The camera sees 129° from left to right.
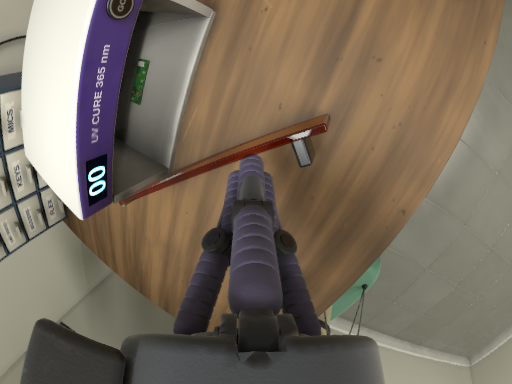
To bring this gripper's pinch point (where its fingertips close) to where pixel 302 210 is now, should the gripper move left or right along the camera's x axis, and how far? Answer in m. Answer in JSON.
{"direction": "right", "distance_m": 0.043}

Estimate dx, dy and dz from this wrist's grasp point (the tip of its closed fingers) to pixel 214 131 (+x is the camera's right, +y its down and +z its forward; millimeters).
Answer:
(-33, -48, 58)

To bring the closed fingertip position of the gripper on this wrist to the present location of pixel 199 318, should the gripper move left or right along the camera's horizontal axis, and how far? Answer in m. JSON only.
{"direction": "left", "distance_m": 0.019}

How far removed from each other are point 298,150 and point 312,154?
1.2 centimetres

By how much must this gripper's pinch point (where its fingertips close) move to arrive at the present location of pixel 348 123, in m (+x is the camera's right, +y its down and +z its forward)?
(0.071, -0.045, 0.020)

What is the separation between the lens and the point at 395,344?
3.629 ft

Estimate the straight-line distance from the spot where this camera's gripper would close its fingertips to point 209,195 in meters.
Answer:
0.097

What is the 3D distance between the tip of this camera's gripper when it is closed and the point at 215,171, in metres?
0.083

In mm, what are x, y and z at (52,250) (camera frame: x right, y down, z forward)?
(-709, 204, 545)

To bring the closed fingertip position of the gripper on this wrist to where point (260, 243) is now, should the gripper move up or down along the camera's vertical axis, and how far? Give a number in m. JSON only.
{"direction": "down", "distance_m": 0.019}

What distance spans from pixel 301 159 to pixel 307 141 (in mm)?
12

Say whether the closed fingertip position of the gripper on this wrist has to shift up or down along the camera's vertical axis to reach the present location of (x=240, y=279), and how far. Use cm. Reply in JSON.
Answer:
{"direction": "down", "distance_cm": 2.6}

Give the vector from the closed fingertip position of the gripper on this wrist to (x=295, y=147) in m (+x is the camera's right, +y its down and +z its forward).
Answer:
(0.024, -0.019, -0.013)

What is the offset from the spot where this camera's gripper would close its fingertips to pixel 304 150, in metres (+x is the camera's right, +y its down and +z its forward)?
(0.029, -0.017, -0.014)

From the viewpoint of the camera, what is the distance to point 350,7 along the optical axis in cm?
11.4

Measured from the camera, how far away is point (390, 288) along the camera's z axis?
1.025 meters

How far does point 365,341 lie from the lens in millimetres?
40

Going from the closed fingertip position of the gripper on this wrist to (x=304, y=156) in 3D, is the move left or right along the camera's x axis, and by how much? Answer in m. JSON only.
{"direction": "right", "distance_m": 0.029}

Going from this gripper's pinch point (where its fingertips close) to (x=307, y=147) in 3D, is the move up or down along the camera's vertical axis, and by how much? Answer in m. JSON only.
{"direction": "up", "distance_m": 0.019}
